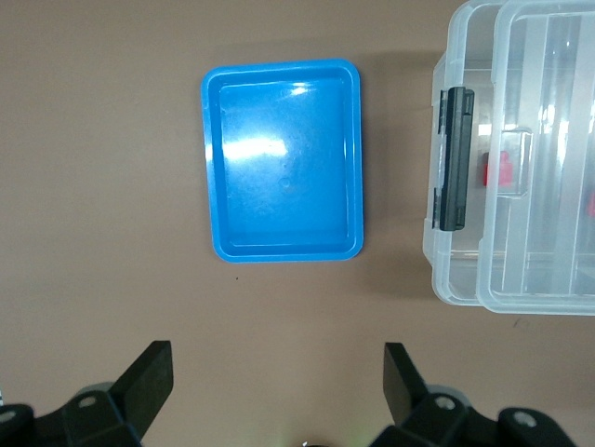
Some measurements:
**Where does the box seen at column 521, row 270 sit laterally compared with the fingertips?**
0.303 metres right

**From the tips of the fingers, how far forward along the approach axis is the box?**
0.311 metres

